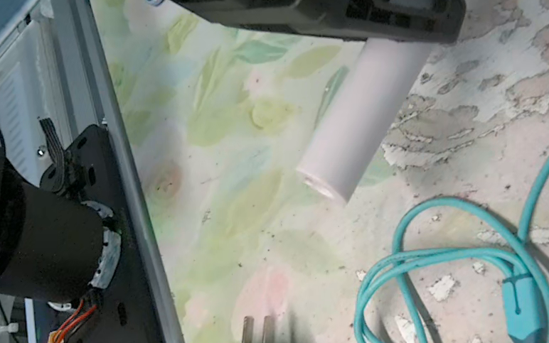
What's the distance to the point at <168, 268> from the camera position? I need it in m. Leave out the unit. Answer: 0.313
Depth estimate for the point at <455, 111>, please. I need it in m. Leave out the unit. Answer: 0.229
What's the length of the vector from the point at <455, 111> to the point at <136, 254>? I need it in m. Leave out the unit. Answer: 0.220
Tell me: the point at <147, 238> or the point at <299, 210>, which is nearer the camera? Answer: point at <299, 210>
